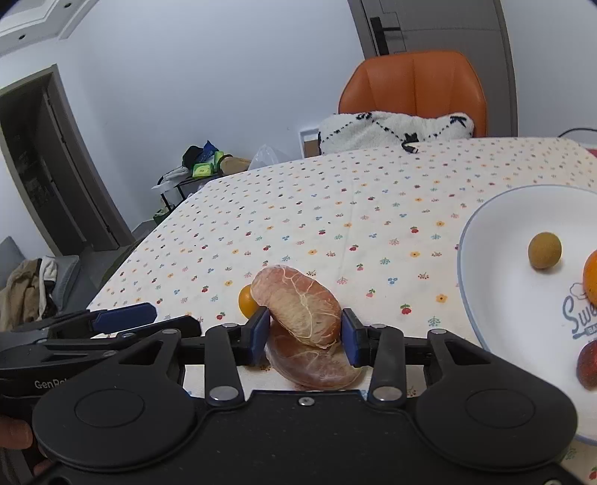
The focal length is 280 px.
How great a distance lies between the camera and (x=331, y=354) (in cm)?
12.2

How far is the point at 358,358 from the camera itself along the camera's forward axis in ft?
0.309

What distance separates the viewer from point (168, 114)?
1723 mm

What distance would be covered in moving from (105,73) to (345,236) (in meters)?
2.599

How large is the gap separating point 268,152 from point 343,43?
0.789m

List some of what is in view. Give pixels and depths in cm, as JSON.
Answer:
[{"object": "brownish-green round fruit", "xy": [543, 250], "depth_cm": 13.7}]

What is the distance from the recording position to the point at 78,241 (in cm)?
261.3

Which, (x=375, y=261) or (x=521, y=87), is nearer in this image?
(x=375, y=261)

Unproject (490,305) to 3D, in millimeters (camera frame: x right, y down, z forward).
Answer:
(104, 34, 130)

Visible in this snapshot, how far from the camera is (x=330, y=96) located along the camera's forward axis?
147.4cm

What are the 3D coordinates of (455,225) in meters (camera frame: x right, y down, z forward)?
(0.131, -0.018, 0.222)

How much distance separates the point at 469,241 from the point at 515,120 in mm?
1740

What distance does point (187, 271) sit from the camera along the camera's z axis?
28.5cm

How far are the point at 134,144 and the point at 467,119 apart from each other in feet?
7.834

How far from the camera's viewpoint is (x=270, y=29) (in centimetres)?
126.3

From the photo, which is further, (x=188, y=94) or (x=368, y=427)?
(x=188, y=94)

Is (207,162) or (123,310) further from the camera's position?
(207,162)

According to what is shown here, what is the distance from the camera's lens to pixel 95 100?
5.576ft
